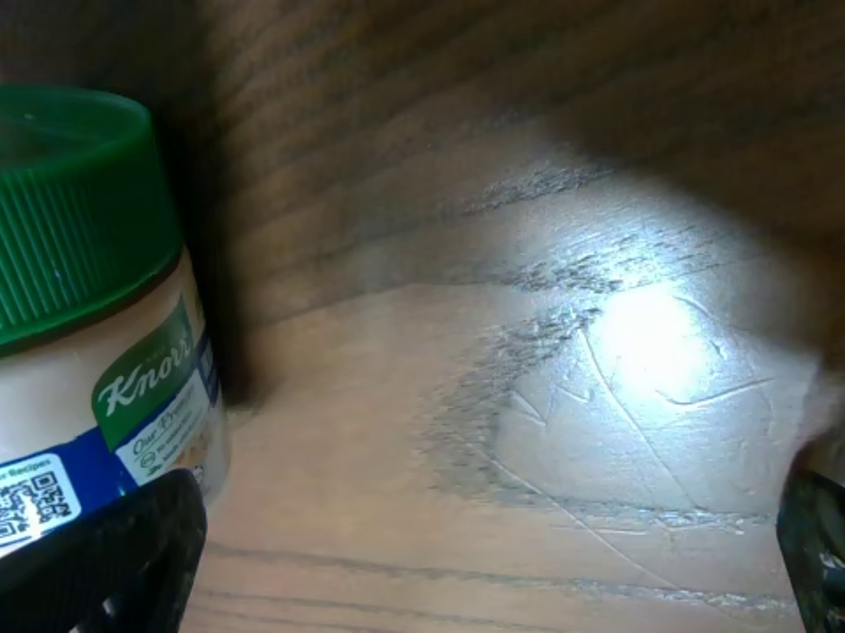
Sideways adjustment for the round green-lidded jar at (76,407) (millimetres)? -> left 65 millimetres
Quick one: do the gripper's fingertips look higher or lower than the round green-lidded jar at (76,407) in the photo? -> lower
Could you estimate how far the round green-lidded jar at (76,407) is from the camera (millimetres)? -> around 90 millimetres
